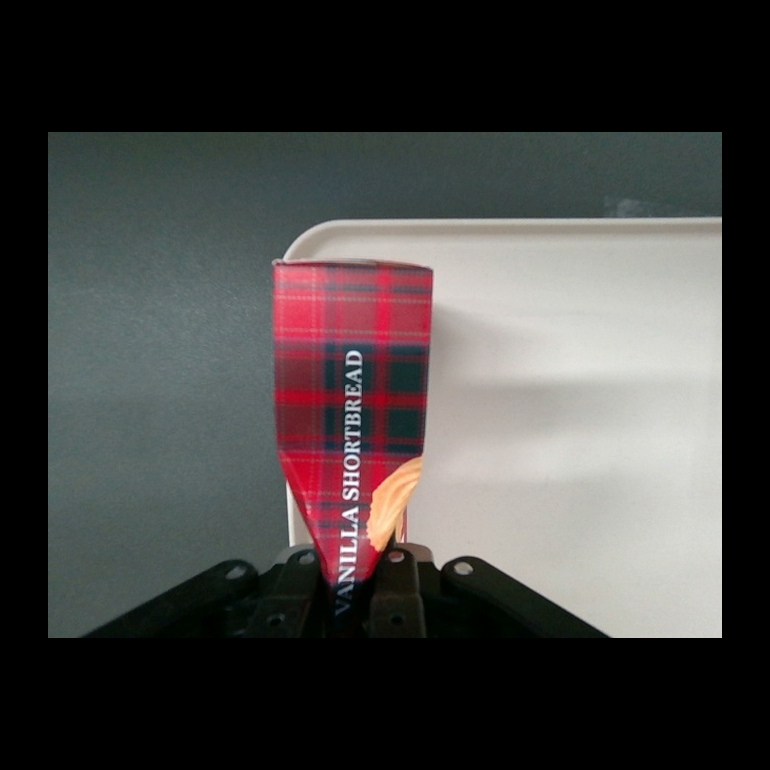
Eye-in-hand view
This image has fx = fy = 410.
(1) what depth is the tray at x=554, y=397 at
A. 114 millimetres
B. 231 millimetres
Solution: B
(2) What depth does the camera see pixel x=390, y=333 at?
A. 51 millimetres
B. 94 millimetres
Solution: B
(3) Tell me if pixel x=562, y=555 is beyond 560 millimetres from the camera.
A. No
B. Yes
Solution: A
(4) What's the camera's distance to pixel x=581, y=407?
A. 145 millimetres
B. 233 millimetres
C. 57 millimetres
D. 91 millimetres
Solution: B
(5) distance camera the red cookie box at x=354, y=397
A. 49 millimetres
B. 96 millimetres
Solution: B
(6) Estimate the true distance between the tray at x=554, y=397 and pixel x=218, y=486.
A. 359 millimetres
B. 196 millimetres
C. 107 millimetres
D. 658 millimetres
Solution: B
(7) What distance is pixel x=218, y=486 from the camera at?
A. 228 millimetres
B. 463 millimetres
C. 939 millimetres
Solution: A
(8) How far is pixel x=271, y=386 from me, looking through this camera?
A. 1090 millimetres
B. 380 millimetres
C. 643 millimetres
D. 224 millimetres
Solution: D
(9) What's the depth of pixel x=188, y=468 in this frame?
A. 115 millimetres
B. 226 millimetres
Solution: B
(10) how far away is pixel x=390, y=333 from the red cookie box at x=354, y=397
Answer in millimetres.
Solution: 17 millimetres
